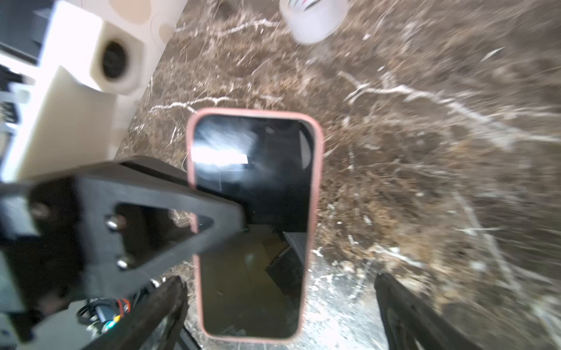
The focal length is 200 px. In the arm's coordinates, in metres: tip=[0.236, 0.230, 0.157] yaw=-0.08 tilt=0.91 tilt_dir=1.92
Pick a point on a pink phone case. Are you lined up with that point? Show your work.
Pink phone case: at (236, 112)
Where the gripper would land, going straight down: (303, 276)
Gap right in the image ≈ -0.011 m
Gap up in the image ≈ 0.080 m
Image right, in the arm's axes = (cos(yaw), sin(yaw)) = (cos(-0.08), sin(-0.08)) = (0.997, -0.080)
Image up, in the arm's axes = (-sin(yaw), cos(yaw)) = (0.080, 0.997)
Move = gap right * image right + gap up * image up = -0.011 * (0.997, -0.080) + 0.080 * (0.080, 0.997) = (-0.005, 0.081) m
New position = tip + move = (0.236, 0.230) + (-0.005, 0.081) = (0.231, 0.311) m
Distance to move = sqrt((-0.005)^2 + 0.081^2) = 0.081 m
Lined up (within 0.02 m)? 0.081 >= 0.02, so no
